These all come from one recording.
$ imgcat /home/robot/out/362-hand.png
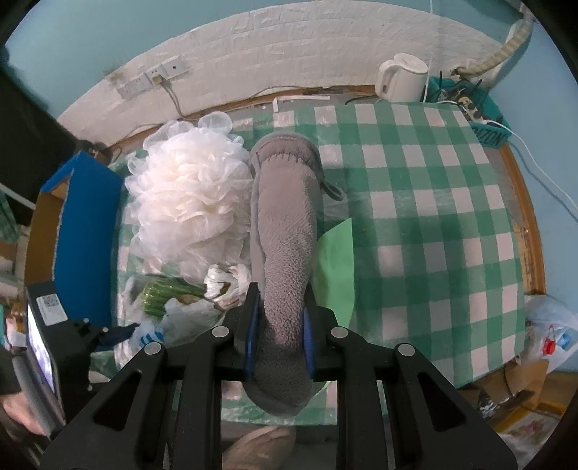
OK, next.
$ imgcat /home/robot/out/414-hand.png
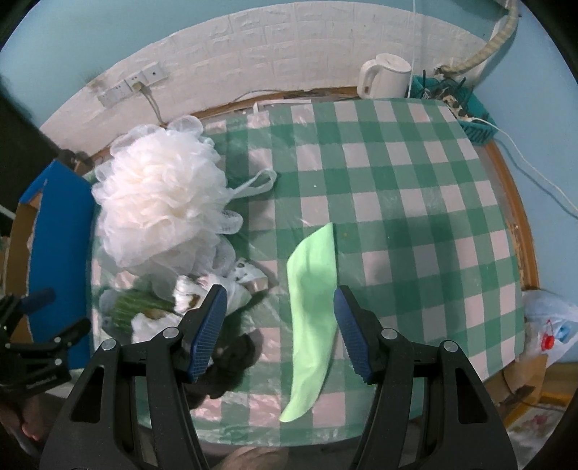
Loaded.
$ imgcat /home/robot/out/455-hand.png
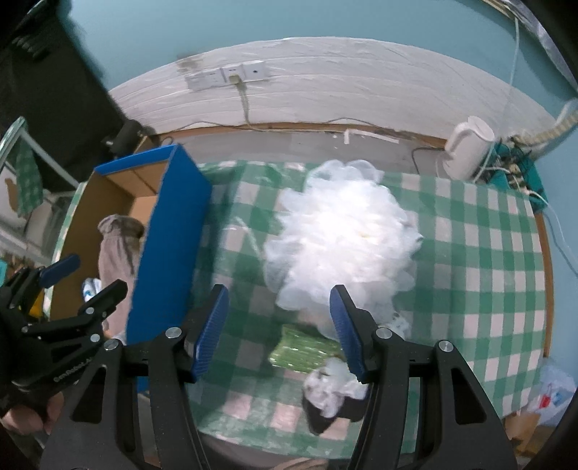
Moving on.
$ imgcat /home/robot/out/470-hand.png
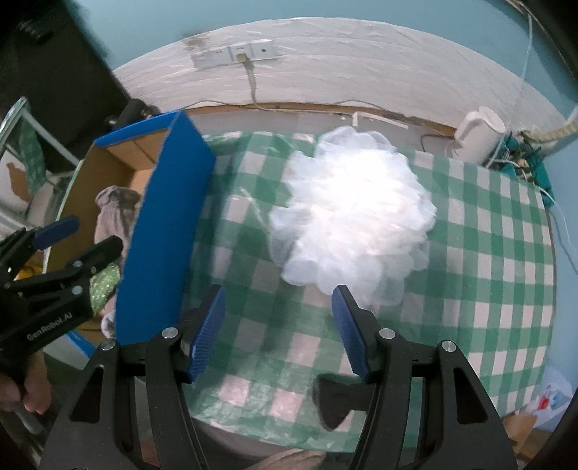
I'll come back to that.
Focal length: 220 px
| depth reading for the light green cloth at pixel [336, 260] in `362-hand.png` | 23.5 cm. |
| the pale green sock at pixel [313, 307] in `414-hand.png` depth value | 20.5 cm. |
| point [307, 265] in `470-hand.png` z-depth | 17.6 cm. |
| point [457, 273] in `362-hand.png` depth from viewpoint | 20.2 cm. |
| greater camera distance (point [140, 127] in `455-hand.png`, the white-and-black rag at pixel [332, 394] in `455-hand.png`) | Point [140, 127] in `455-hand.png`. |
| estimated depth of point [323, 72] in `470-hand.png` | 63.9 cm. |
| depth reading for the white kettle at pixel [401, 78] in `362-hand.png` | 50.2 cm. |
